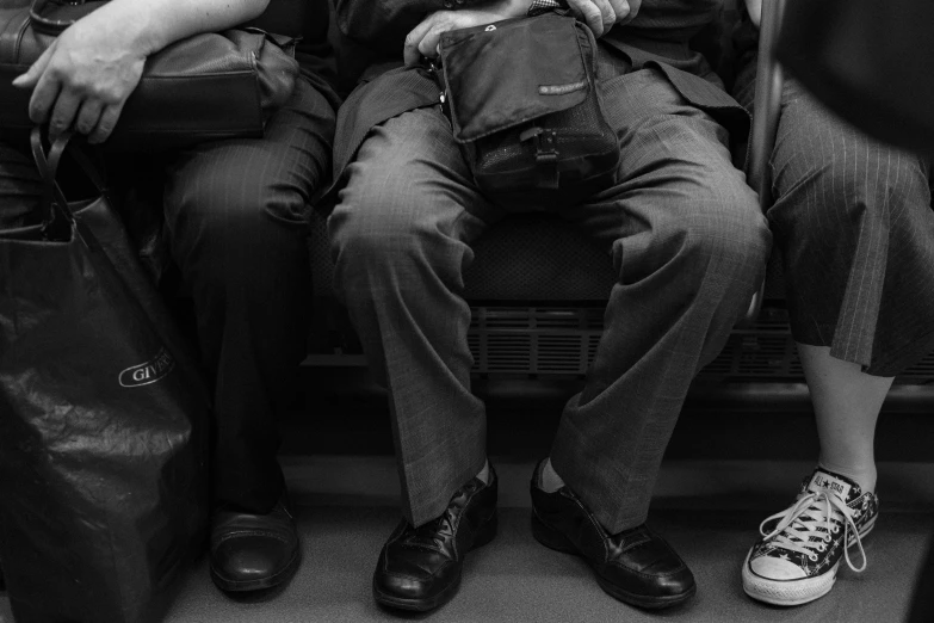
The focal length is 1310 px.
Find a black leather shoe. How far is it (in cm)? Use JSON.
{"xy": [613, 554], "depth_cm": 175.1}
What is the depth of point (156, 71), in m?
1.644
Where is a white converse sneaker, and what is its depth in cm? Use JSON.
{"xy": [810, 541], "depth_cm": 177.0}
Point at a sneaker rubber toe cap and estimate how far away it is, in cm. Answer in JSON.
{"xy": [775, 568], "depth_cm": 174.1}
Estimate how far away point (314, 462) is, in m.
2.066
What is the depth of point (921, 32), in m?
0.969
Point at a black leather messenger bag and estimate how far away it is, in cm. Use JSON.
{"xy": [529, 106], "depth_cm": 160.4}
